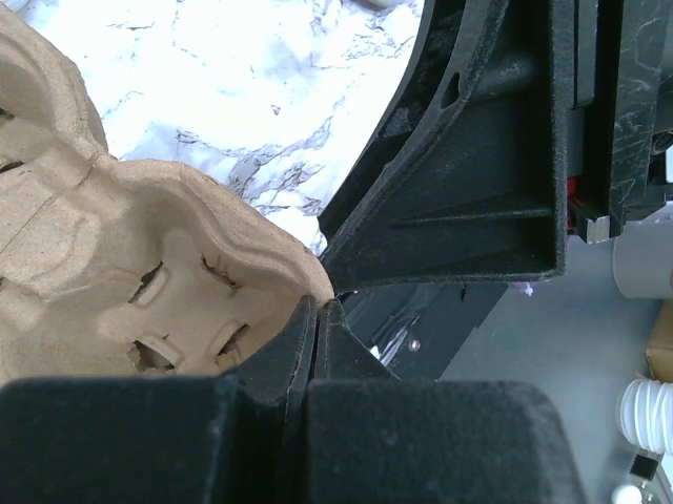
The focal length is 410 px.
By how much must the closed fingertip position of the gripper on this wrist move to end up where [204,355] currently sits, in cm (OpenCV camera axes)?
(-4.9, 2.2, 2.0)

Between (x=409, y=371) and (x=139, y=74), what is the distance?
0.296 m

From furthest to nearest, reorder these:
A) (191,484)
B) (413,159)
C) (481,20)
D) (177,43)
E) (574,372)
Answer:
(574,372), (177,43), (413,159), (481,20), (191,484)

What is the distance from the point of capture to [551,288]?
18.92 inches

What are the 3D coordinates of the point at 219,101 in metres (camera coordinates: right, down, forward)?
(-0.080, -0.103, 0.272)

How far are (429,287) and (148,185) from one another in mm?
280

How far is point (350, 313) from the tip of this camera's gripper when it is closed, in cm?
18.1

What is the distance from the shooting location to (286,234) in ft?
0.478

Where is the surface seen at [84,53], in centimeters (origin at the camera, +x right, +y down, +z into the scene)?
(-14.4, -11.5, 23.0)

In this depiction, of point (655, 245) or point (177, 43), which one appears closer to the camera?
point (177, 43)

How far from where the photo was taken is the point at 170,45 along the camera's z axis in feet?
0.839

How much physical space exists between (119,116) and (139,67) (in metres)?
0.033

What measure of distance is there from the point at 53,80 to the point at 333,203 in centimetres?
10.5

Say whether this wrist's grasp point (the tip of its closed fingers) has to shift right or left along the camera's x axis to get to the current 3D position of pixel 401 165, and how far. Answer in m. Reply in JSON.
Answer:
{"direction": "right", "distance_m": 0.025}

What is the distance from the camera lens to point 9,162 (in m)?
0.144

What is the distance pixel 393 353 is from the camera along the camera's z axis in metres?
0.346

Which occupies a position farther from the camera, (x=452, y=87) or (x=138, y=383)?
(x=452, y=87)

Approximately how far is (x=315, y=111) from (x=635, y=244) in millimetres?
489

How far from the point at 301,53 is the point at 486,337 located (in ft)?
1.022

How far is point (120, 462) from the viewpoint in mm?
30

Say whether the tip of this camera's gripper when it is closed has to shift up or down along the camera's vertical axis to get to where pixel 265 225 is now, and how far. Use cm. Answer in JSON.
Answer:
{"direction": "up", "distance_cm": 3.0}

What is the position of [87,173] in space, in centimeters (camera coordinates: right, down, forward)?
(-8.4, -2.8, 13.6)

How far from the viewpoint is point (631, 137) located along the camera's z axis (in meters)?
0.106

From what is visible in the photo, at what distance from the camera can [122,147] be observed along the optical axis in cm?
23.9

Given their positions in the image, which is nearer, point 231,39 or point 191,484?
point 191,484

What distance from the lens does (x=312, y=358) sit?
0.092 meters

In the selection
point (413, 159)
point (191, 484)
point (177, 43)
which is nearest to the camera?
point (191, 484)
